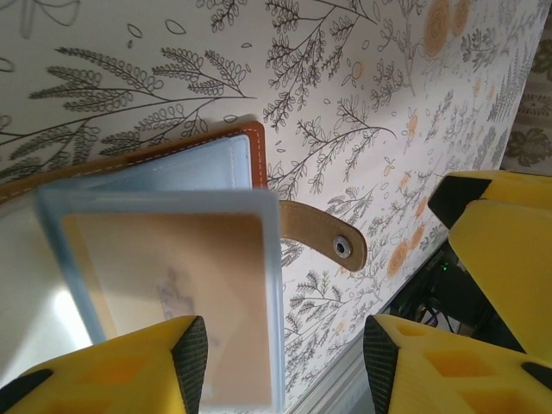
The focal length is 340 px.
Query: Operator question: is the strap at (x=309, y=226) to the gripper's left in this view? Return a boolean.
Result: false
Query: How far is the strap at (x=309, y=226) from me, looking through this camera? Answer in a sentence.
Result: From where the picture was taken, the strap at (x=309, y=226) is about 155 mm away.
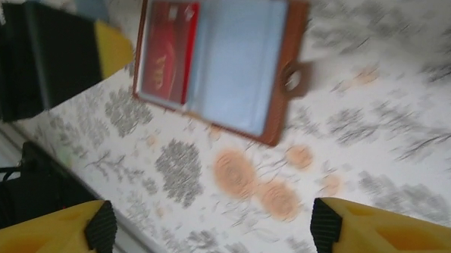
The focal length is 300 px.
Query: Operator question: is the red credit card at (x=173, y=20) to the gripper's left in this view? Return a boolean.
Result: true
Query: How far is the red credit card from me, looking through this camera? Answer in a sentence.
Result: From where the picture was taken, the red credit card is about 251 mm away.
